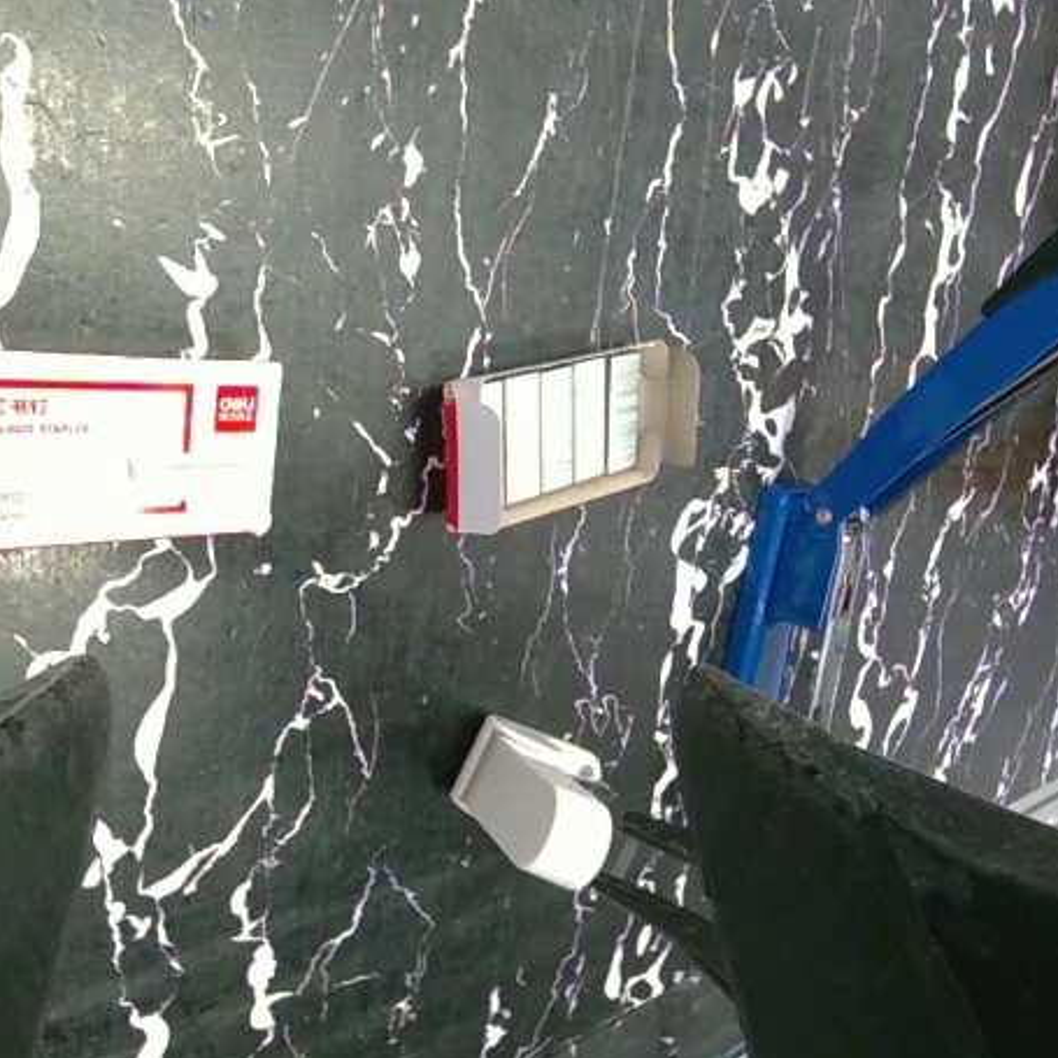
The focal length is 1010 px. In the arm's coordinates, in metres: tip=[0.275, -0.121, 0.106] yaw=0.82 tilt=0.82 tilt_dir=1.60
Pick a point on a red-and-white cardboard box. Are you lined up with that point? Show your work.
Red-and-white cardboard box: pixel (91, 447)
Going straight down, the gripper lands at: (164, 545)
Gap right in the picture ≈ -0.014 m
Gap up in the picture ≈ 0.022 m
Picture right, in the arm's axes = (cos(yaw), sin(yaw)) = (cos(0.82), sin(0.82)) = (0.682, 0.731)
Picture up, in the arm's axes = (-sin(yaw), cos(yaw)) = (-0.731, 0.682)
Move = gap right · picture right + gap up · picture up = -0.014 · (0.682, 0.731) + 0.022 · (-0.731, 0.682) = (-0.026, 0.005) m
Target = tip + move = (0.275, -0.121) + (-0.026, 0.005) = (0.249, -0.116) m
Length of the move = √((-0.026)² + 0.005²) = 0.026 m
Lined up (within 0.02 m)? 0.026 ≥ 0.02, so no
